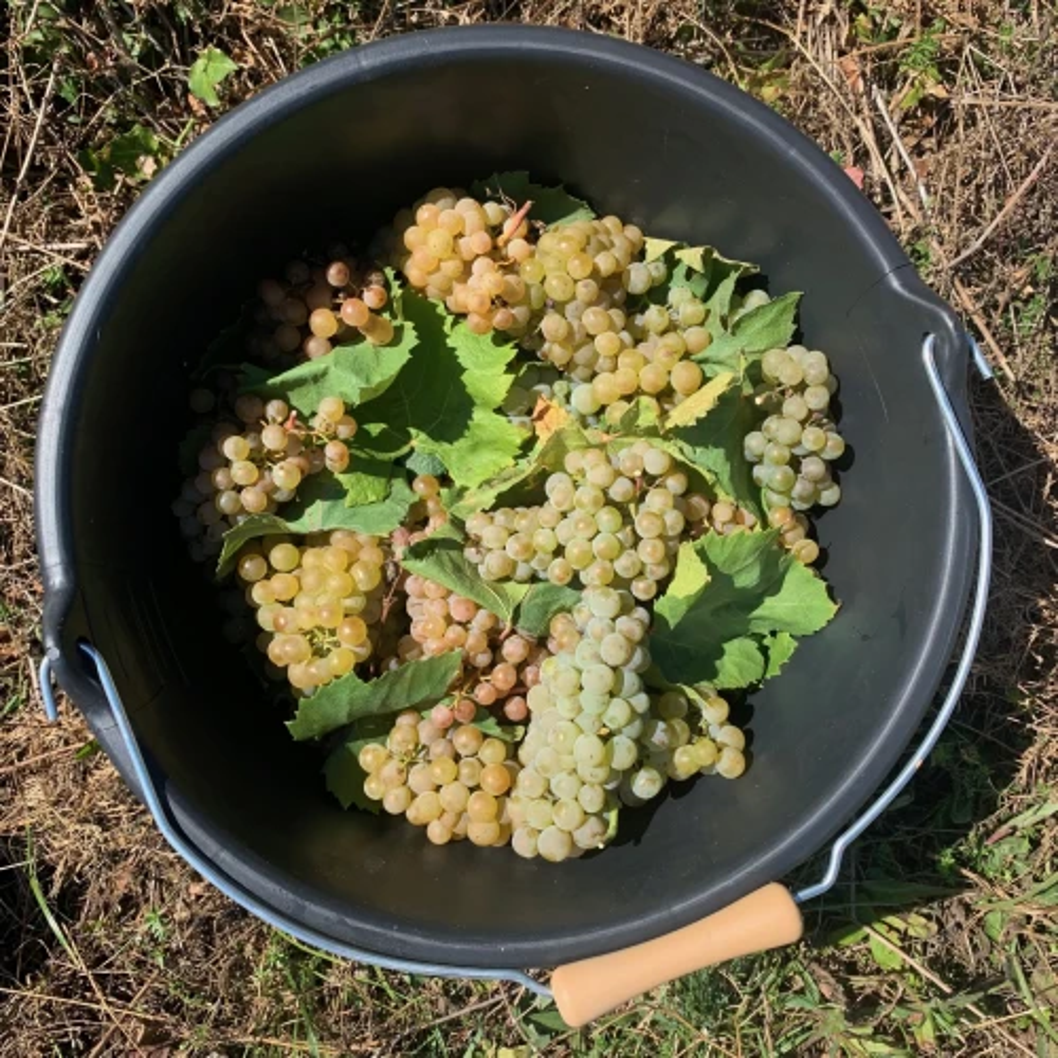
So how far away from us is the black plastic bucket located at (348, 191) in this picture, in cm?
Looks like 70.7 centimetres.
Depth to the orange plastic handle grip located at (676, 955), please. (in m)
Looks like 0.632 metres.
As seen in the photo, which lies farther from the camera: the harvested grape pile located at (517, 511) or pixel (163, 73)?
That would be pixel (163, 73).
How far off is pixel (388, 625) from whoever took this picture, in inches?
Approximately 28.1 inches.
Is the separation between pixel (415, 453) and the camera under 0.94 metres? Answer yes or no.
Yes.
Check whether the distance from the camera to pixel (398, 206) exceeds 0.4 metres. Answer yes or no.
Yes.
